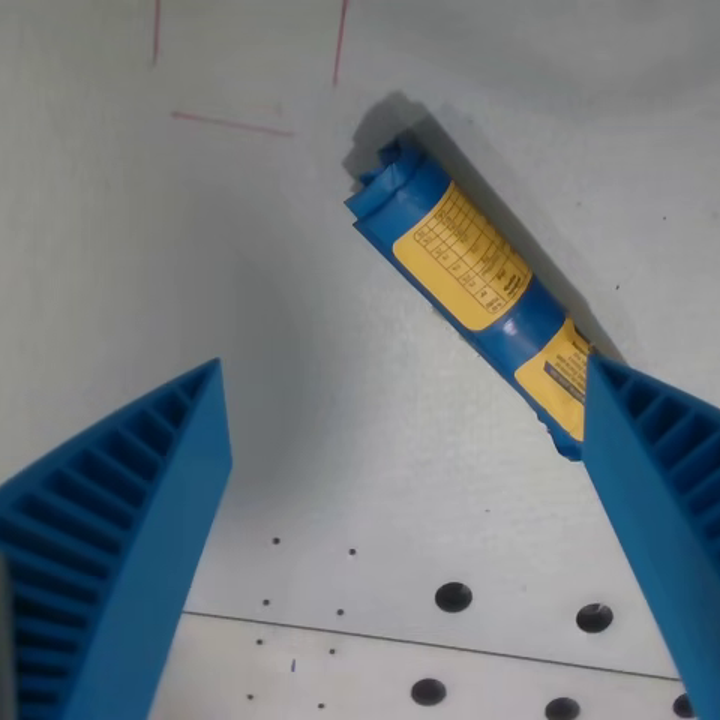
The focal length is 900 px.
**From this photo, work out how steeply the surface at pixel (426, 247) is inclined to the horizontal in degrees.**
14

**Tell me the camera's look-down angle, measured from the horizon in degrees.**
66

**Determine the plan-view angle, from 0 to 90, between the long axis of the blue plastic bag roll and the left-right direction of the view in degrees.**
48

